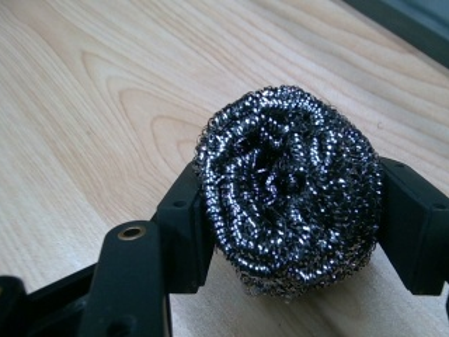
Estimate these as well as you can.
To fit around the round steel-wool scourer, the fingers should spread 0.048 metres.
